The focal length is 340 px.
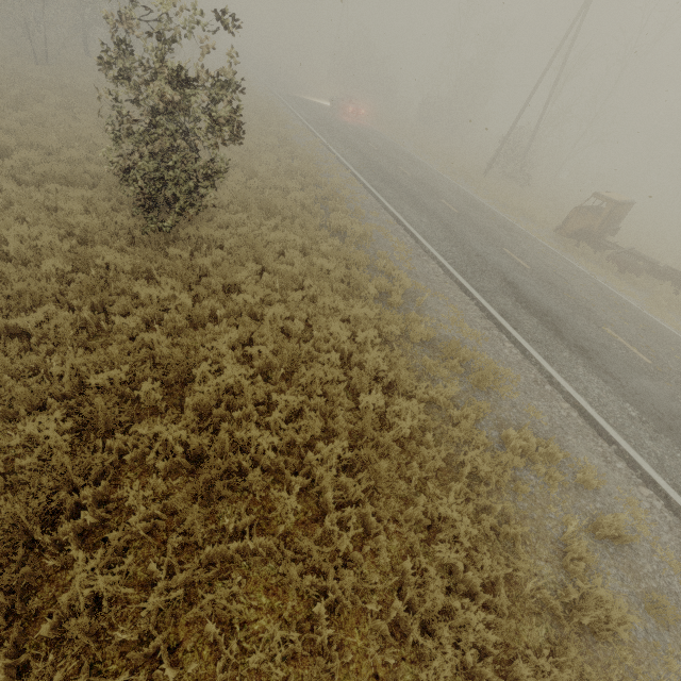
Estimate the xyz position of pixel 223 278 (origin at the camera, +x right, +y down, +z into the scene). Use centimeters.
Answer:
(-287, -153, 838)

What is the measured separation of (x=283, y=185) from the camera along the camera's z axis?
562 inches

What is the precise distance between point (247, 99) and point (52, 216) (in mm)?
23853

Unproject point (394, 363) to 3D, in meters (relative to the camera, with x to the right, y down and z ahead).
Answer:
(1.20, 0.51, 7.62)

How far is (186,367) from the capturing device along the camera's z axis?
604 cm

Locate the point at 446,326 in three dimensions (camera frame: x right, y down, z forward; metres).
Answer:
(2.78, -0.38, 8.94)

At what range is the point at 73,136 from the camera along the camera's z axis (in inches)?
480

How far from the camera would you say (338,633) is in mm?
3773

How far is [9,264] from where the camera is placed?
6855 millimetres

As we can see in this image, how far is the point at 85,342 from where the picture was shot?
6.14 m

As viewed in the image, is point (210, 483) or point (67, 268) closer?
point (210, 483)

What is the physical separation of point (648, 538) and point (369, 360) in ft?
18.1

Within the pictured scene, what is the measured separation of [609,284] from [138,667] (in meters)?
18.1

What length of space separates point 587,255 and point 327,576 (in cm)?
1821

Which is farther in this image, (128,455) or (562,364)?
(562,364)

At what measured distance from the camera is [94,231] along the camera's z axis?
8.27 m

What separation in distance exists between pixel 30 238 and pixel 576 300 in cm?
1564

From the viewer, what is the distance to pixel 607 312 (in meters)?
11.5

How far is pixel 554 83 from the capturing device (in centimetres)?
2183

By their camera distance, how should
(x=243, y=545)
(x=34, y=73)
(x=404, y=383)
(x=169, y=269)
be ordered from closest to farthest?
(x=243, y=545)
(x=404, y=383)
(x=169, y=269)
(x=34, y=73)

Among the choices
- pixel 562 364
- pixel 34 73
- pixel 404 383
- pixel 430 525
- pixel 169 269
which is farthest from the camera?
pixel 34 73

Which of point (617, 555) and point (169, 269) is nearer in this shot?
point (617, 555)
